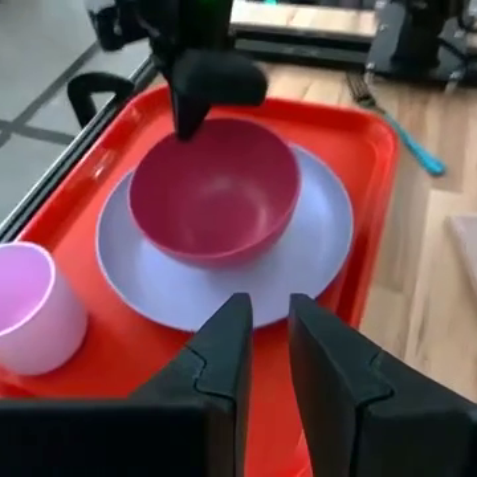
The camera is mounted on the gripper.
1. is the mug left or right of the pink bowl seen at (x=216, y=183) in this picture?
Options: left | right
left
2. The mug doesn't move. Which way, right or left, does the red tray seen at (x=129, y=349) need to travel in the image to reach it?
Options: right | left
left
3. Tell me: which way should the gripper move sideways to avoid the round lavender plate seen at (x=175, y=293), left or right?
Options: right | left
right
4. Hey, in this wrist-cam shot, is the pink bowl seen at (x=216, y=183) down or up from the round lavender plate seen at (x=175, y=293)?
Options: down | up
up
